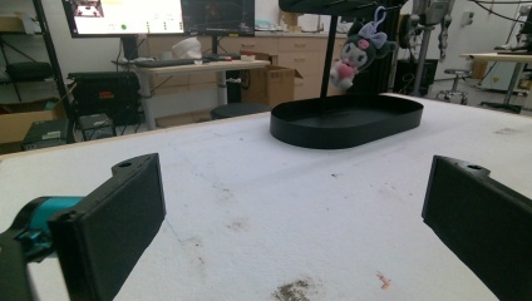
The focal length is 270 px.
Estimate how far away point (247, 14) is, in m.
1.863
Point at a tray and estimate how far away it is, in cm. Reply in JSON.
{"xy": [346, 128], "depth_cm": 35.0}
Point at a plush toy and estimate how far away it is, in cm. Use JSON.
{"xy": [367, 47], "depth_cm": 46.6}
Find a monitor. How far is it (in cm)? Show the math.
Location: (98, 18)
Endpoints: (67, 18), (181, 18)
Apparent size = 181 - 67 = 114 px
Real size: about 58.1 cm
Distance = focal length * real size / apparent size = 270 * 58.1 / 114 = 137.6 cm
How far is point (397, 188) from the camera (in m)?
0.265
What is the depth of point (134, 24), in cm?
149.0
